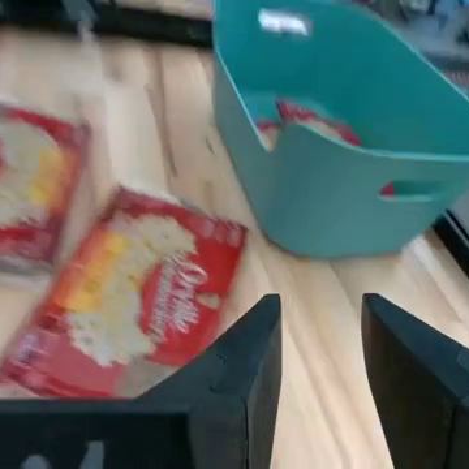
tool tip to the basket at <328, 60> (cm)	43.5
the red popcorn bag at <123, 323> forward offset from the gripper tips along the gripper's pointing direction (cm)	11.7
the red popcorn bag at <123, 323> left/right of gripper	left
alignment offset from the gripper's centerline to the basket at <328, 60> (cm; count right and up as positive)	3.7, 7.5
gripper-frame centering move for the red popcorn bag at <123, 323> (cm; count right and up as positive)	-10.6, -7.8
